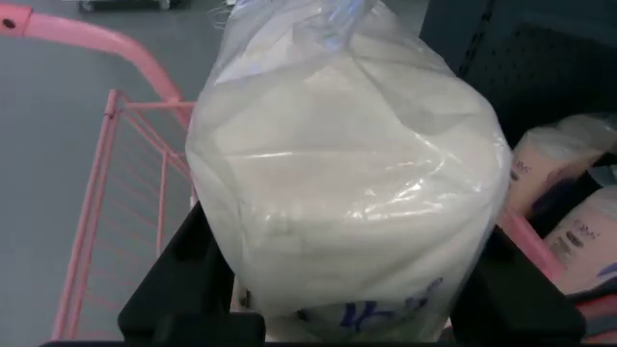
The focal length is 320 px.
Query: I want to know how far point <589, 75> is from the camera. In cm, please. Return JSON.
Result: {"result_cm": 50.5}
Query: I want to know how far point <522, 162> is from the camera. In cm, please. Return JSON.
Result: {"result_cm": 47.9}
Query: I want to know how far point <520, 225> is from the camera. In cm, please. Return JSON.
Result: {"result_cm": 36.4}
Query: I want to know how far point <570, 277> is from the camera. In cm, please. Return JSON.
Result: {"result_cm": 45.9}
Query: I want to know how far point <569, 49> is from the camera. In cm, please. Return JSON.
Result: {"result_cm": 46.2}
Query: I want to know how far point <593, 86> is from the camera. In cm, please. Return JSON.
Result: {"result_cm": 52.5}
